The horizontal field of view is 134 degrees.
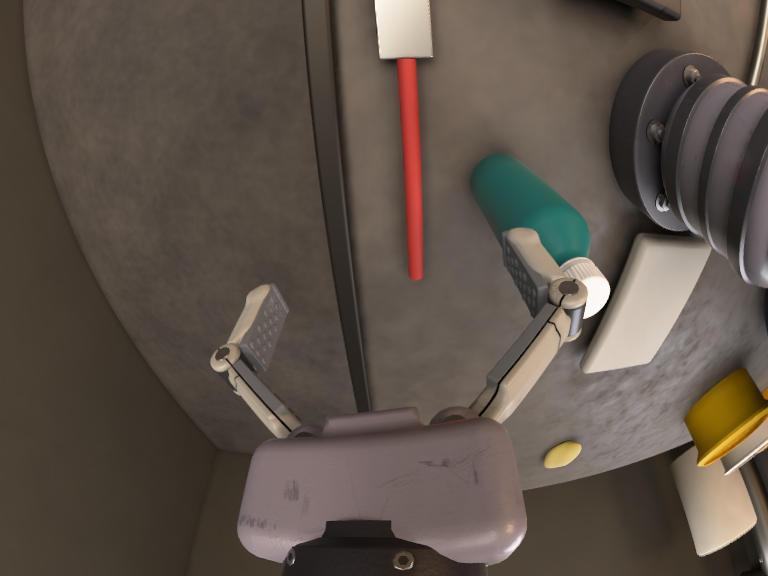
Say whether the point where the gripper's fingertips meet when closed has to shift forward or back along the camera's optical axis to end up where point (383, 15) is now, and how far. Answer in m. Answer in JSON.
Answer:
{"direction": "forward", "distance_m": 0.068}

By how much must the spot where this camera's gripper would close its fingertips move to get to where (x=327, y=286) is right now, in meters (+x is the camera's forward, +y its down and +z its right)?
(1.154, 0.001, -0.225)

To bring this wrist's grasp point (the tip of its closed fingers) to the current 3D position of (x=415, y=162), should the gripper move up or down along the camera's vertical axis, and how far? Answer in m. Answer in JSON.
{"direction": "up", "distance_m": 0.104}

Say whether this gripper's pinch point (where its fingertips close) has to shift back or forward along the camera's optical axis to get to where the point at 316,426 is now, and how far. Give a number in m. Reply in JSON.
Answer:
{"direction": "back", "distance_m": 0.058}

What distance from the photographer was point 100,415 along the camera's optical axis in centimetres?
119.6

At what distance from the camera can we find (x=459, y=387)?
496 millimetres

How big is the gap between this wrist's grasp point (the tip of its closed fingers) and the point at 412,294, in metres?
0.26

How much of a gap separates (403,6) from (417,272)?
257 millimetres

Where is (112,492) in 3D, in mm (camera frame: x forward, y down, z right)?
(1119, 1139, -1512)

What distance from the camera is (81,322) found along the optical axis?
1.15 meters

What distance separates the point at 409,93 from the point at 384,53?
4.0cm

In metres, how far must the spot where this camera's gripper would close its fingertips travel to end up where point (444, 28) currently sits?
0.23

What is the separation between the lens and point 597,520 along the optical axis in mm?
1696

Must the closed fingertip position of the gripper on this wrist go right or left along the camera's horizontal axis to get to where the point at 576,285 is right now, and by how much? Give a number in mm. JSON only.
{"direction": "right", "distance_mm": 54}

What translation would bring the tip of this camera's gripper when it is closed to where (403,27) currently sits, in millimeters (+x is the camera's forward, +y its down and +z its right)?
(74, -201, 14)

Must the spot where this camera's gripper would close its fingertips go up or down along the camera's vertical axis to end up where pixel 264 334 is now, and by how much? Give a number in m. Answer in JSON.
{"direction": "down", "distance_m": 0.024}

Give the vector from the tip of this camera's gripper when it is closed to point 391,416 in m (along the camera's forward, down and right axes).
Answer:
(-0.066, 0.033, 0.000)

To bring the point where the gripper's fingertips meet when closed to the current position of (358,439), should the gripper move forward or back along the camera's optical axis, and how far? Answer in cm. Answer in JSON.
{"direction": "back", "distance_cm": 7.2}

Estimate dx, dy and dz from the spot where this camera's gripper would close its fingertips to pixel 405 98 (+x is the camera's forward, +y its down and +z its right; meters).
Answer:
(0.109, -0.149, 0.016)
